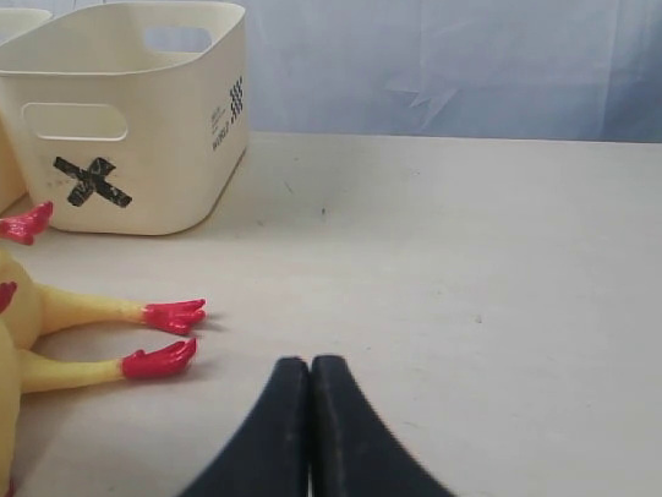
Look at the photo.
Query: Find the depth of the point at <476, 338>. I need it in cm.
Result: Somewhere near 40.1 cm.
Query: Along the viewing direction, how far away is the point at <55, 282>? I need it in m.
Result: Roughly 0.456 m.
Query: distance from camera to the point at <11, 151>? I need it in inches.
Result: Looks like 21.0 in.
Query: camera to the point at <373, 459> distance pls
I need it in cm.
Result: It's 8.0 cm away.
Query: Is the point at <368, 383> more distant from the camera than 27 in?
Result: no
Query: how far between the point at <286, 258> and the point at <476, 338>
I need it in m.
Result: Around 0.160 m, point to point.
